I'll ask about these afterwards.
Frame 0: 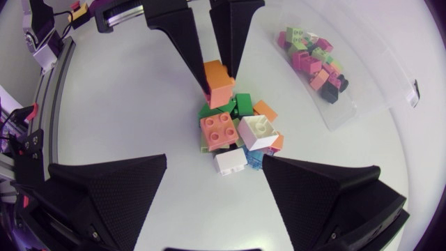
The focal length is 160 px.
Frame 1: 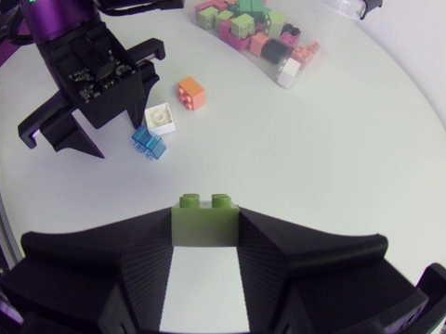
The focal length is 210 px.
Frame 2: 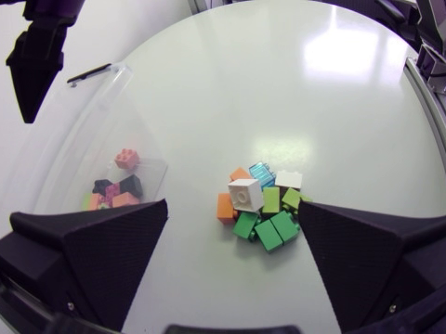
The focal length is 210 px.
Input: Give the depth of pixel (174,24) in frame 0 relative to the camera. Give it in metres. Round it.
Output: roughly 0.09 metres
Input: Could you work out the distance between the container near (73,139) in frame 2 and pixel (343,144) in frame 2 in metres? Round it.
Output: roughly 0.34 metres
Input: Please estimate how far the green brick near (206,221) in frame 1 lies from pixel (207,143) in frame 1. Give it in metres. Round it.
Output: roughly 0.17 metres
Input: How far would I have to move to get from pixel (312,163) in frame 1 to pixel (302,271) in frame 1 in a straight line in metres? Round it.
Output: roughly 0.24 metres
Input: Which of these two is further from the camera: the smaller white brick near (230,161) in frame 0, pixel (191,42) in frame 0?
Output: the smaller white brick near (230,161) in frame 0
